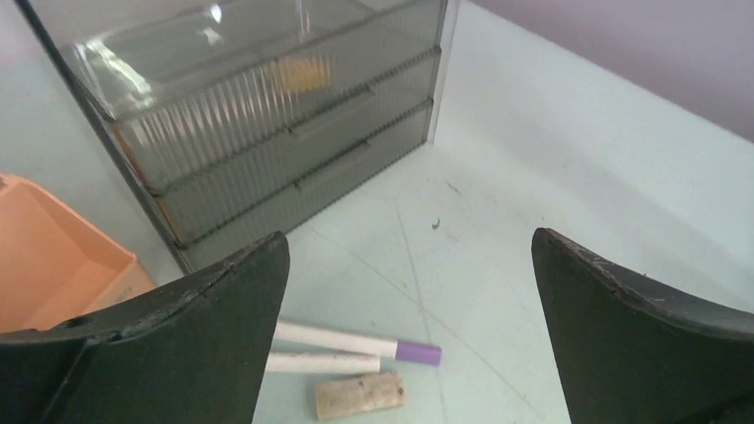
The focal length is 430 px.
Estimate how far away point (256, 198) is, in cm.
28.3
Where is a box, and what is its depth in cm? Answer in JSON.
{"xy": [64, 272], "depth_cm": 29.2}
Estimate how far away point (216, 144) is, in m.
0.233
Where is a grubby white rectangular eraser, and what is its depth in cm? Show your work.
Position in the image: (362, 394)
Edges: (316, 403), (402, 387)
Span in the image = sqrt((402 - 316)^2 + (403 - 387)^2) = 87 px
Real span ≈ 5.3 cm
Distance from the camera = focal length * real span / span in the image = 430 * 5.3 / 87 = 26.2 cm
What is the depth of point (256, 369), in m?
0.120
